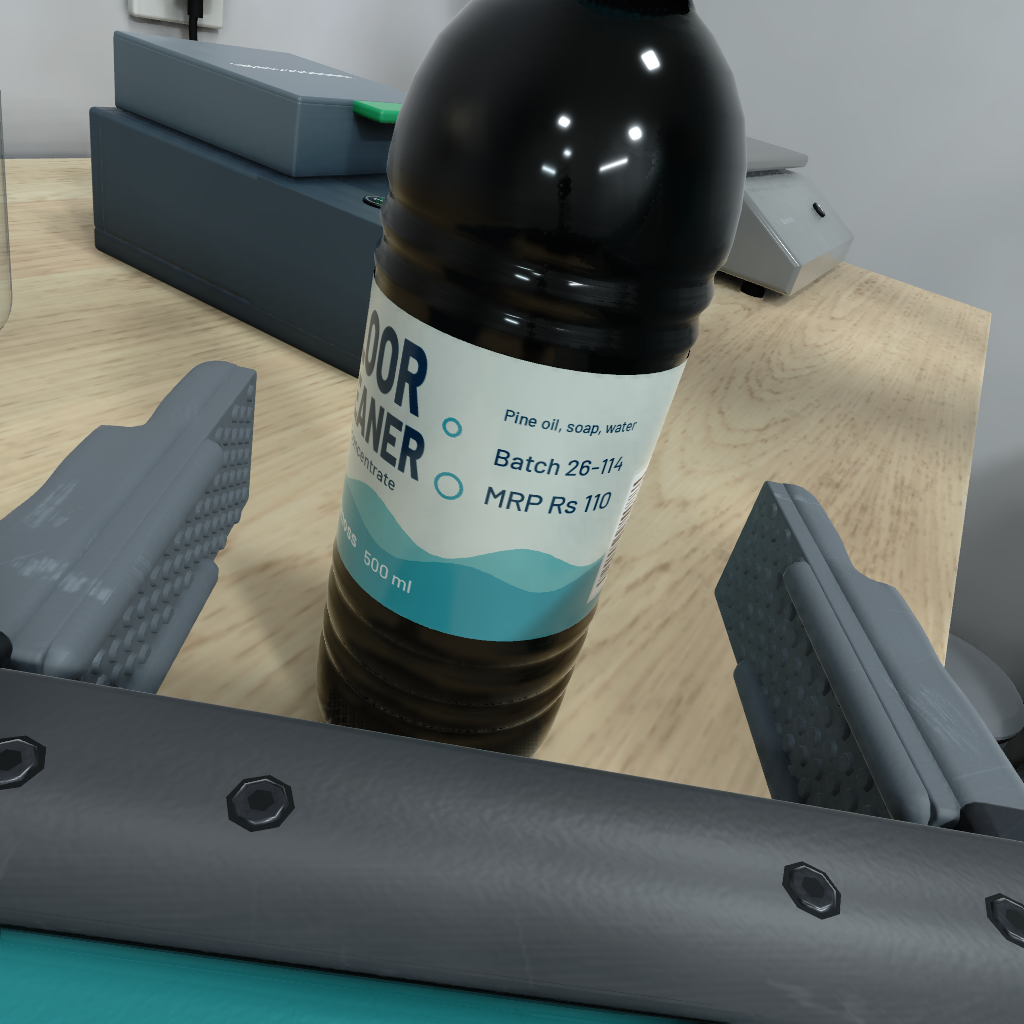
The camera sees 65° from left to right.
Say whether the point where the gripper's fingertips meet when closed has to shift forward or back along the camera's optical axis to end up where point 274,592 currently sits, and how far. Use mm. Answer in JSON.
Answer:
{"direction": "forward", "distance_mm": 93}

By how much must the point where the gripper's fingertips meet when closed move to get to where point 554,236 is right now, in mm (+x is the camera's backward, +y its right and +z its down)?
(29, 8, -39)

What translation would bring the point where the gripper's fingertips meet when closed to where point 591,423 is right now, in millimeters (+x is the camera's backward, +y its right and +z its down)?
(9, 16, -12)

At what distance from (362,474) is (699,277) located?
76mm

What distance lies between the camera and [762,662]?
0.446 ft

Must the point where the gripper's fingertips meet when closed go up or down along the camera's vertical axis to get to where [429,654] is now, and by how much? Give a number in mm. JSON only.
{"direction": "down", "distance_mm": 35}

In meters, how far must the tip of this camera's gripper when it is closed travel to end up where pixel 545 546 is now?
0.015

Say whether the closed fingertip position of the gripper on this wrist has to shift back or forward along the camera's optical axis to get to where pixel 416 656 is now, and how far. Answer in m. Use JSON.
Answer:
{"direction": "forward", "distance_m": 0.021}

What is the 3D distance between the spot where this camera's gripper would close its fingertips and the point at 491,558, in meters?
0.015

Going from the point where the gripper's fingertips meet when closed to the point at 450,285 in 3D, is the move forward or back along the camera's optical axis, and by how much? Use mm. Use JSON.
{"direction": "back", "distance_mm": 18}

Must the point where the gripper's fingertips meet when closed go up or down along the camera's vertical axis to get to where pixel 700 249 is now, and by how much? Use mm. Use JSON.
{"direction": "up", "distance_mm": 40}

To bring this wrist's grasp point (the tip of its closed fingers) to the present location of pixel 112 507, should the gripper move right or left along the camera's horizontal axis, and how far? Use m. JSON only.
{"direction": "left", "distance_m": 0.048}

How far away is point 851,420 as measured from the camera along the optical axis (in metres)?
0.506

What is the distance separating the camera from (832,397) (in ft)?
1.759

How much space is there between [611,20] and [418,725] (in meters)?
0.144

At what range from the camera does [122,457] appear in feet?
0.351

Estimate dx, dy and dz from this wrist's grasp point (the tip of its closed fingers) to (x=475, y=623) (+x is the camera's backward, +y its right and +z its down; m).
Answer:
(-0.014, -0.006, 0.028)

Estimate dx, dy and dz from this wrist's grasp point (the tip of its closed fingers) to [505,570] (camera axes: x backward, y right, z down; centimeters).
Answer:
(-0.6, 0.0, 1.6)

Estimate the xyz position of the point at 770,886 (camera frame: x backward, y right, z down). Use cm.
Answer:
(-6.2, 2.0, 2.9)

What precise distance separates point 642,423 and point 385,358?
0.050 metres
